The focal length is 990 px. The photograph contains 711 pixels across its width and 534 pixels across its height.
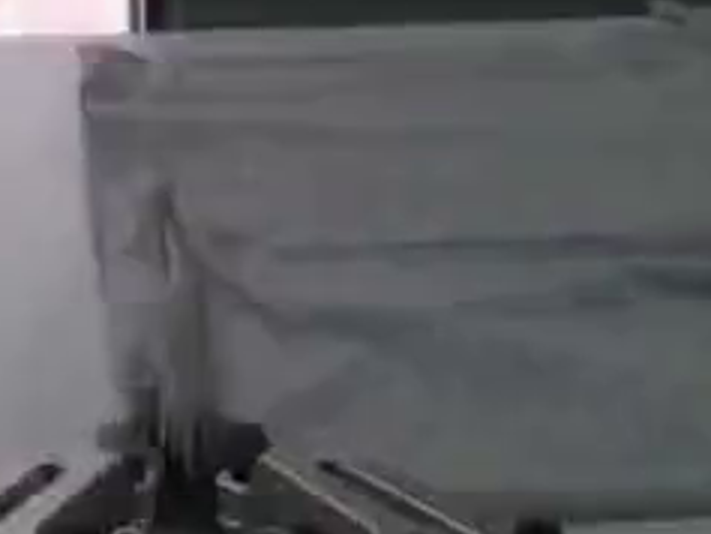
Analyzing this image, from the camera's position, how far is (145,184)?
36.2cm

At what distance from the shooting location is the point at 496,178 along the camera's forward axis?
0.39m

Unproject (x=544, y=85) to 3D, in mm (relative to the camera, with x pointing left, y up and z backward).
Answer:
(-85, 86, -491)

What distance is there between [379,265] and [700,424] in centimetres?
9.9

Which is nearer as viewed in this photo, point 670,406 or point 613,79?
point 670,406

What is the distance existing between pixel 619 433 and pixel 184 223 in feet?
0.49

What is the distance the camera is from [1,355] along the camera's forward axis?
259 millimetres

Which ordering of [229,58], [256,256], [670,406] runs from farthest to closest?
[229,58]
[256,256]
[670,406]

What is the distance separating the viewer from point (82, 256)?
31.3 centimetres

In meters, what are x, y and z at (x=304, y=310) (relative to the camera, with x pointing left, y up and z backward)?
(0.016, -0.012, -0.289)

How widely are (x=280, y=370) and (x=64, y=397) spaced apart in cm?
5.5

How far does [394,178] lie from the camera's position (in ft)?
1.25

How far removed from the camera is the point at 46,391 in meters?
0.25

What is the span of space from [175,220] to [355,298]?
7.5 centimetres

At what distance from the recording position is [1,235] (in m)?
0.32

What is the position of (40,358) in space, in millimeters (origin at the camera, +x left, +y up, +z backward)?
(85, -25, -259)

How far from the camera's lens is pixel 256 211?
1.143 feet

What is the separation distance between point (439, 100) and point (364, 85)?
3.6cm

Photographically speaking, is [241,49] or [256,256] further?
[241,49]

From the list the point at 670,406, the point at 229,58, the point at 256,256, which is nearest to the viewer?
the point at 670,406

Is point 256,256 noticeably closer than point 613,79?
Yes

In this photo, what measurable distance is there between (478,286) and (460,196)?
6.6cm

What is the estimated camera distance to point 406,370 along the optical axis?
26.8 centimetres
